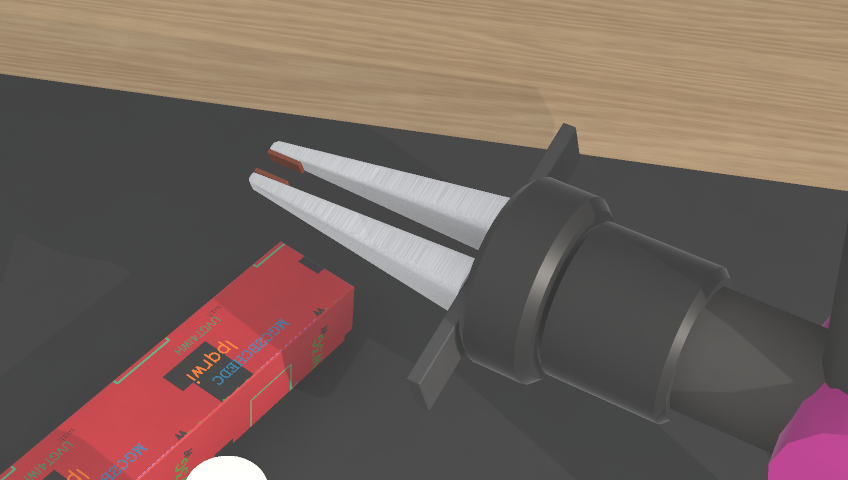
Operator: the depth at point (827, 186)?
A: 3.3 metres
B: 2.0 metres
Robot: B
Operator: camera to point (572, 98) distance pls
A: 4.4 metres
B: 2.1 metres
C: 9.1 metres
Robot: B
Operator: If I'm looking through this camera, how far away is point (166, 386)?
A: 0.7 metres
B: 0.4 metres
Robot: A
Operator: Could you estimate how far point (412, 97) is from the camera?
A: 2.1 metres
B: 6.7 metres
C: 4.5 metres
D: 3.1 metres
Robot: A
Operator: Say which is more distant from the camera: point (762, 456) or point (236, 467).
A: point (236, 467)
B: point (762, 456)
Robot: B
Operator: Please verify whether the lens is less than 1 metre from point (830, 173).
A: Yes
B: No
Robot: B
